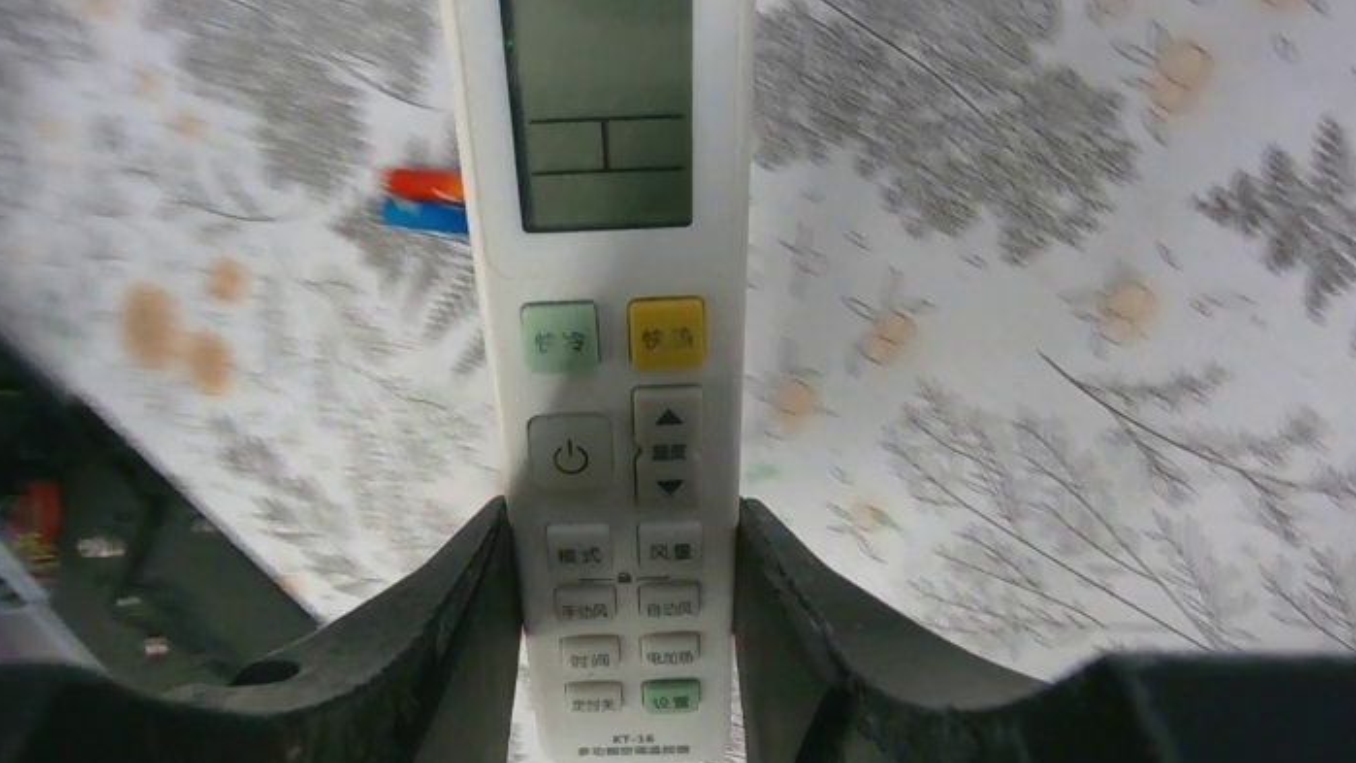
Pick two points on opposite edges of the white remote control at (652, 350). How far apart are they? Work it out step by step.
Physical span ≈ 3.4 cm
Opposite edges: (489, 350), (742, 350)
Span in the image = 742 - 489 = 253 px
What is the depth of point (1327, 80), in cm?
19.9
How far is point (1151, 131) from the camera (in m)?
0.214
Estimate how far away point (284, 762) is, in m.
0.048
